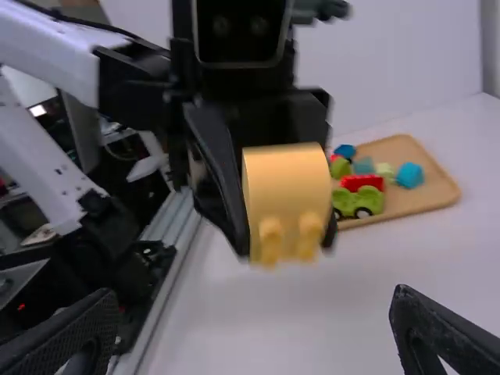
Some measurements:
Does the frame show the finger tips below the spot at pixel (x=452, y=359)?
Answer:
no
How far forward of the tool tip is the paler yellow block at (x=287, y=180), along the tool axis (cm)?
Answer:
3.5 cm
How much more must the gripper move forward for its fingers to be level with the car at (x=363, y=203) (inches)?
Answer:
14.1 in
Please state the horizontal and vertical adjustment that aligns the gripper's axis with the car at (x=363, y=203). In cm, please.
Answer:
right: 17.6 cm, then down: 15.6 cm
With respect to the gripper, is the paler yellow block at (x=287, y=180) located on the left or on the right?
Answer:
right
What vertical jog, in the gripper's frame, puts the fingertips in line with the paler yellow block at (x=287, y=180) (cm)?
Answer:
up: 2.6 cm
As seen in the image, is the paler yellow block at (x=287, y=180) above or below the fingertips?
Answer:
above
